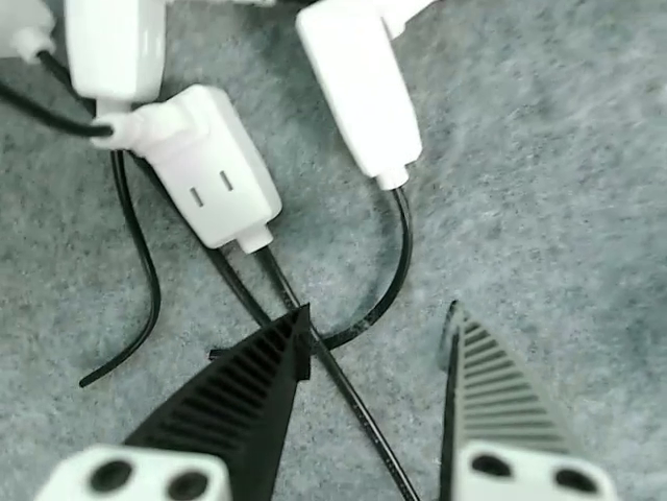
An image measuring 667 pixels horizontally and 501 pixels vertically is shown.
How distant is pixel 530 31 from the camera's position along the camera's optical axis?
14.5 centimetres

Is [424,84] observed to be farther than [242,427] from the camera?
Yes

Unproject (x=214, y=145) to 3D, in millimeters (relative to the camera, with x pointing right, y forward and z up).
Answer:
(-37, 150, 34)

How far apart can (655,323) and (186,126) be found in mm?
170

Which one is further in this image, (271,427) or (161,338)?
(161,338)

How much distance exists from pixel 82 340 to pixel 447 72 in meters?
0.179

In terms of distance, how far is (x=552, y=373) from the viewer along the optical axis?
17.4 centimetres

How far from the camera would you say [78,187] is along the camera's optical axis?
18.1cm

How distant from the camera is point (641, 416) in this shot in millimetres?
175

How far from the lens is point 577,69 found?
14.6 centimetres

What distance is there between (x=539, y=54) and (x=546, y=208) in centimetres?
4.8

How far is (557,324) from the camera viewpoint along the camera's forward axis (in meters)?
0.169

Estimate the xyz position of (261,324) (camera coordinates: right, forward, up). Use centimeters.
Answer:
(-2.7, 18.4, -2.8)

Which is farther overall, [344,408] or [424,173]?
[344,408]

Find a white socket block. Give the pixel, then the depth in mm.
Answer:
[214,177], 153 mm

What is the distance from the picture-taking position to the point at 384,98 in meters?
0.129

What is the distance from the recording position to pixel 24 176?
0.183m

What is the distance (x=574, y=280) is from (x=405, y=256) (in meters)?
0.059
